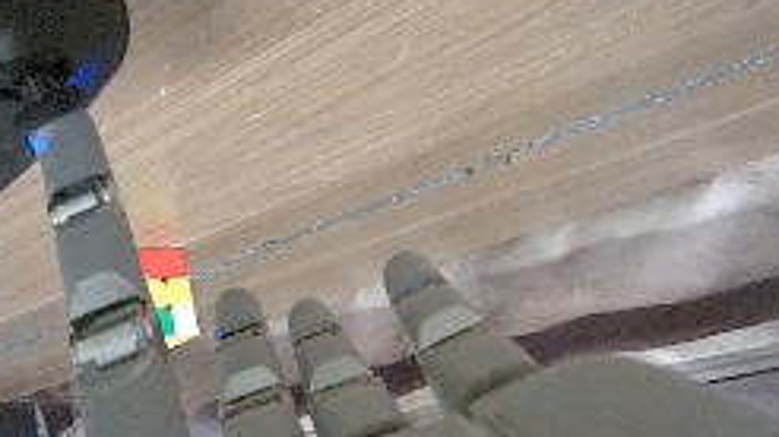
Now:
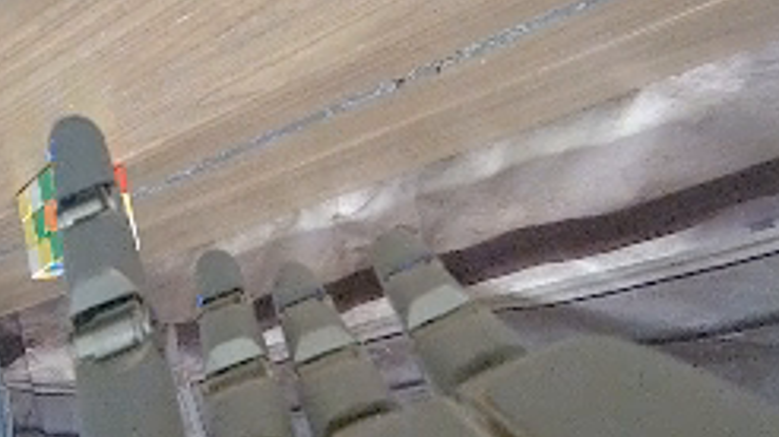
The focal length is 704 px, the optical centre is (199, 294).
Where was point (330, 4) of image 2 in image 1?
[403, 101]
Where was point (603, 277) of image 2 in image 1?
[681, 368]
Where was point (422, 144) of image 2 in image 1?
[486, 227]
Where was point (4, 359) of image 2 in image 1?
[53, 429]
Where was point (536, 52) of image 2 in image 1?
[610, 141]
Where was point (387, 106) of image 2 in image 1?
[453, 192]
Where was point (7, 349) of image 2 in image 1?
[57, 420]
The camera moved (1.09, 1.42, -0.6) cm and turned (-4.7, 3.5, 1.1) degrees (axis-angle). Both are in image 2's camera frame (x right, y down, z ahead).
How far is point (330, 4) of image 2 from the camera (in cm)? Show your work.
Same point in image 1: (403, 101)
Lens distortion: small, but non-square pixels can throw off triangulation
Estimated depth ≈ 32.4 cm
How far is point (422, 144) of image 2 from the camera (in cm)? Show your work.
Same point in image 1: (486, 227)
Lens distortion: small, but non-square pixels can throw off triangulation
Estimated depth ≈ 60.7 cm
